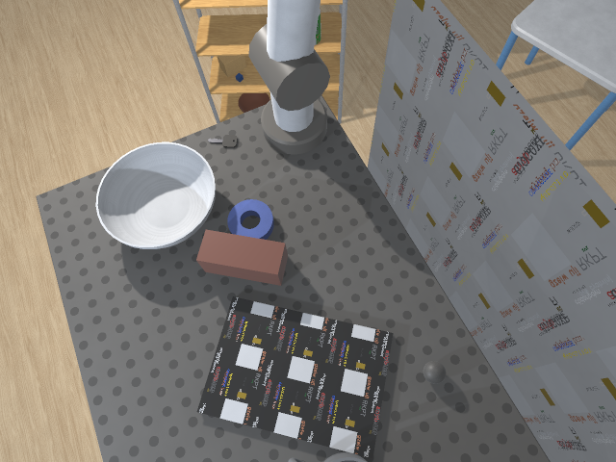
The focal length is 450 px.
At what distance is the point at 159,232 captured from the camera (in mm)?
707

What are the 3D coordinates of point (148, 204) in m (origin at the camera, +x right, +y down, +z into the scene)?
(-0.261, -0.043, 0.729)

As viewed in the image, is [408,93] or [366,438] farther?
[408,93]

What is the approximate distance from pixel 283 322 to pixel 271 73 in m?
0.35

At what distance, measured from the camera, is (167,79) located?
6.768 ft

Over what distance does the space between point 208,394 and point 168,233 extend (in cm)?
25.5

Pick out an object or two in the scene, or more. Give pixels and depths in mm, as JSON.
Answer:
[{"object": "bowl", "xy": [156, 195], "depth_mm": 735}, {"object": "book", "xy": [298, 375], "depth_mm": 608}, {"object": "block", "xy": [243, 257], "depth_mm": 633}]

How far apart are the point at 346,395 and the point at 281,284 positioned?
18.2 cm

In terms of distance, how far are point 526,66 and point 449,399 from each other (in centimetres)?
189.9

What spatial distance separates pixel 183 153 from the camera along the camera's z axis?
0.72 metres

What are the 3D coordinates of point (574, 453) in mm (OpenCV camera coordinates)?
(494, 414, 827)

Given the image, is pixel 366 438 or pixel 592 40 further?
pixel 592 40

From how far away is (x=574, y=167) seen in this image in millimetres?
547

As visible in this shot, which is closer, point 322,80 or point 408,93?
point 322,80

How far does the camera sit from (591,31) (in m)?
1.49

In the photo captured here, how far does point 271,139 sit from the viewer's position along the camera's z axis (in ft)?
2.43

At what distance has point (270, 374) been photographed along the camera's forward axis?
610mm

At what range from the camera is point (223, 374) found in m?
0.61
